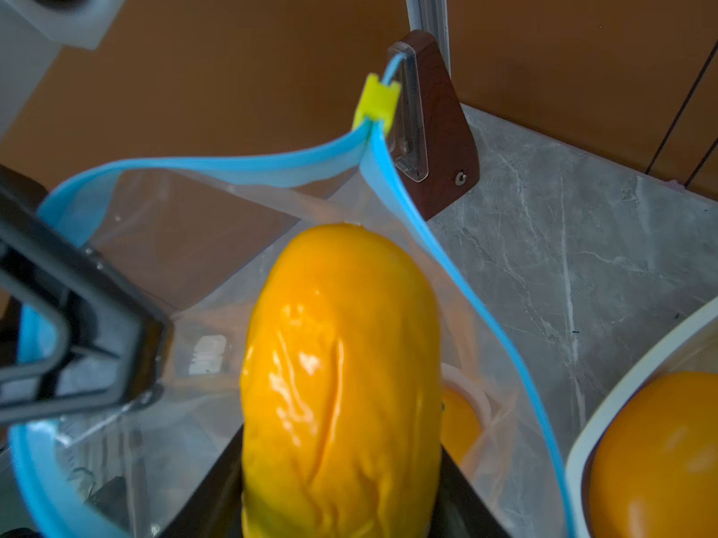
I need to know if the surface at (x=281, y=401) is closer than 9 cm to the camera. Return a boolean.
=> true
